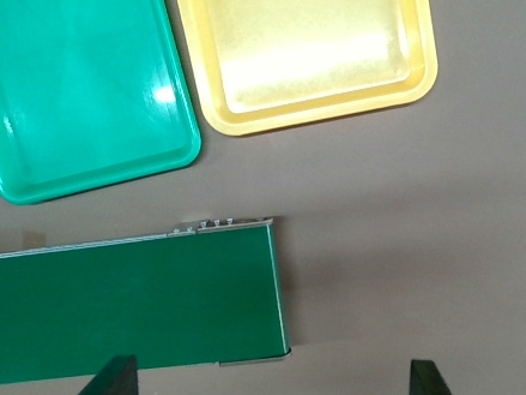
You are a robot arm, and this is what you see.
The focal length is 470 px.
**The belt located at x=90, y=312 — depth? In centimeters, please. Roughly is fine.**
51

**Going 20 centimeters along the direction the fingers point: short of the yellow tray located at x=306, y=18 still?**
Yes.

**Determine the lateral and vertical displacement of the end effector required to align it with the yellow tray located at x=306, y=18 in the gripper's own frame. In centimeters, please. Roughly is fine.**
right by 1 and up by 22

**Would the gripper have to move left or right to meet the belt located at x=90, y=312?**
left

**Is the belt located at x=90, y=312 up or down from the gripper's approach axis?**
down

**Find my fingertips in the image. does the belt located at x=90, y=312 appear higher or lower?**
Higher.

